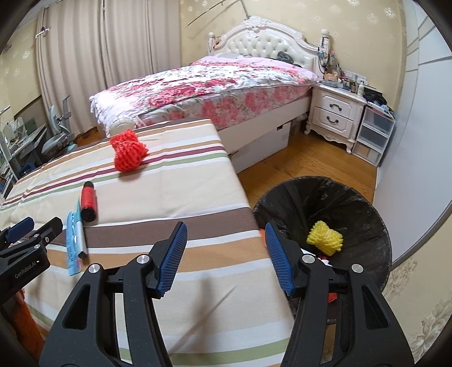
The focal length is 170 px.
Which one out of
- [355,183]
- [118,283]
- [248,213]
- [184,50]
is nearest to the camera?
[118,283]

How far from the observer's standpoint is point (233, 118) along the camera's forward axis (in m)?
0.844

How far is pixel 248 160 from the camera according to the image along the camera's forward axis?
47.79 inches

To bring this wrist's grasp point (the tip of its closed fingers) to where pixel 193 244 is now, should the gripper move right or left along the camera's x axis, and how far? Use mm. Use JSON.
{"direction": "left", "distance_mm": 32}

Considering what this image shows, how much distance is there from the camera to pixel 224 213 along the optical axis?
0.596 ft

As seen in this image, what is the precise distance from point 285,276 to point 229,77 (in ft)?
3.308

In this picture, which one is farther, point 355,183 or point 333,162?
point 333,162

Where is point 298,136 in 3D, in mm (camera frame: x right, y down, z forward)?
(721, -464, 1618)

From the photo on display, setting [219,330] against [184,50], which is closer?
[219,330]

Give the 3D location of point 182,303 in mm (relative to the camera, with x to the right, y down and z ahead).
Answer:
(-36, 100, 113)

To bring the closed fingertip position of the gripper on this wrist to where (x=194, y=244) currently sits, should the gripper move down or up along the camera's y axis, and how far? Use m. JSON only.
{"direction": "down", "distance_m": 0.023}

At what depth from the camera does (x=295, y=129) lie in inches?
62.10

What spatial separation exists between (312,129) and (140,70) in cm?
267.5

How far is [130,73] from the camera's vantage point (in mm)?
2058

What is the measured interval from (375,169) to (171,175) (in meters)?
1.784

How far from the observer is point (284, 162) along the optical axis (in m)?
1.297

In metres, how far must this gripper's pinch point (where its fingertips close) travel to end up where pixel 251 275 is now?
0.047

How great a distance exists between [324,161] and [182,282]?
1483mm

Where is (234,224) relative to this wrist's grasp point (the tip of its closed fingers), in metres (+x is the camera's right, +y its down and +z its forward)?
(0.007, 0.006, 0.041)

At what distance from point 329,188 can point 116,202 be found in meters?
0.377

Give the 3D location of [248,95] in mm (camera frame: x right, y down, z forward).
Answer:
(119, -460, 839)

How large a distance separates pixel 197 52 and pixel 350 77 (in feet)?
8.401

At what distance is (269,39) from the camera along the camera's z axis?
61.77 inches

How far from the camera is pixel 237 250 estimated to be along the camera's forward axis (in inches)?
5.89

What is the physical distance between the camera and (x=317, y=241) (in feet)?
0.971

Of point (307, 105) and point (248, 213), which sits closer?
point (248, 213)

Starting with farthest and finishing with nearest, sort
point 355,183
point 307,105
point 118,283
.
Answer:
1. point 307,105
2. point 355,183
3. point 118,283
